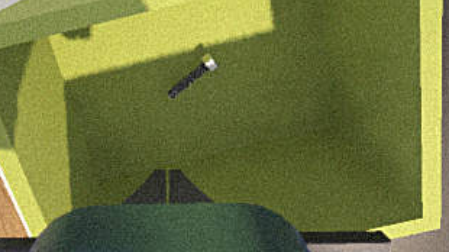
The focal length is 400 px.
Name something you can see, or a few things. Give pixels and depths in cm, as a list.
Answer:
- bin (274, 103): 24.1 cm
- bolt (193, 75): 21.7 cm

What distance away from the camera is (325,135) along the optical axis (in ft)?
0.815

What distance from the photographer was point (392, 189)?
20.0 cm

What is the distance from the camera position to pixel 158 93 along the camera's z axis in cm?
22.5

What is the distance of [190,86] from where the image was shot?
22.7 cm
